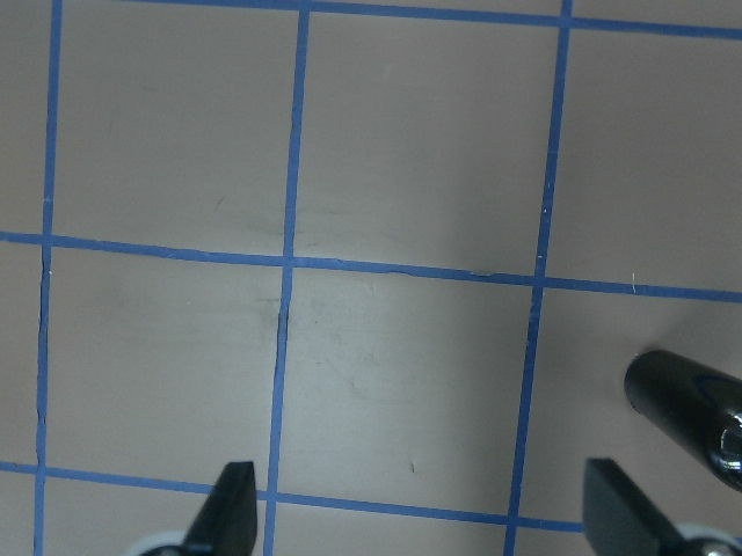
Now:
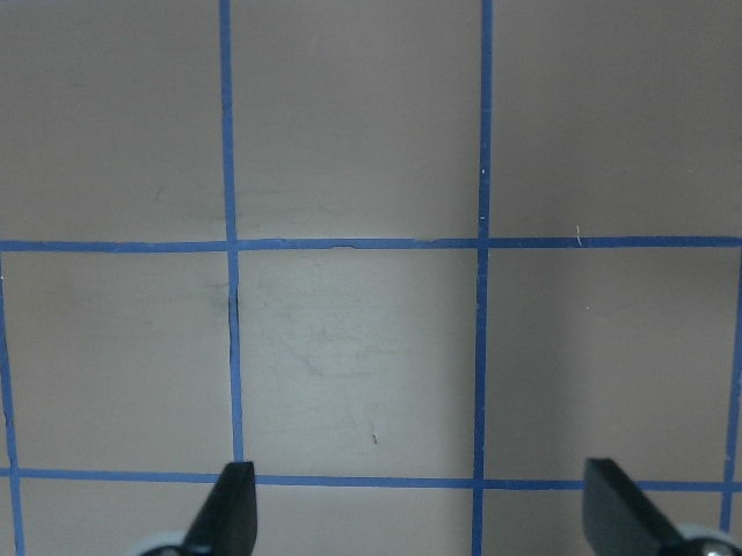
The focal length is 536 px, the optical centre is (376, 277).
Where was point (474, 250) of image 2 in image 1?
[529, 288]
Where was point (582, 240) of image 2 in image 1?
[637, 287]
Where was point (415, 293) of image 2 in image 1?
[467, 325]
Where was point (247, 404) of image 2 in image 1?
[287, 422]
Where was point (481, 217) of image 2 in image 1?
[539, 255]
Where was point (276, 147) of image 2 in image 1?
[342, 169]
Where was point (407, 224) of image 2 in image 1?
[465, 256]
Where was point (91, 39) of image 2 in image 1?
[167, 46]
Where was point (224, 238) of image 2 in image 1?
[280, 253]
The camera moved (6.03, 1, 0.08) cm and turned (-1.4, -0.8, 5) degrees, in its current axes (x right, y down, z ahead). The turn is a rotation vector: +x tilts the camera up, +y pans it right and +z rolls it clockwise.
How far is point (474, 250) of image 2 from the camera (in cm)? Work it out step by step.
Match in image 1: (529, 288)
Lens distortion: small
With the camera's turn undone = (529, 288) rotated by (1.4, 0.8, -5) degrees = (537, 261)
Shift in x = 537 − 474 = 63 px
Pixels from centre = 537 − 376 = 161 px
Depth = (focal length × move right − pixels from centre × move ahead) / shift = (536 × 6.03 − 161 × 0.08) / 63 = (3232.08 − 12.88) / 63 = 3219.2 / 63 = 51.1 cm
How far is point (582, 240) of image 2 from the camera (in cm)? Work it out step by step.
Match in image 1: (637, 287)
Lens distortion: small
With the camera's turn undone = (637, 287) rotated by (1.4, 0.8, -5) degrees = (646, 251)
Shift in x = 646 − 582 = 64 px
Pixels from centre = 646 − 376 = 270 px
Depth = (focal length × move right − pixels from centre × move ahead) / shift = (536 × 6.03 − 270 × 0.08) / 64 = (3232.08 − 21.6) / 64 = 3210.48 / 64 = 50.2 cm
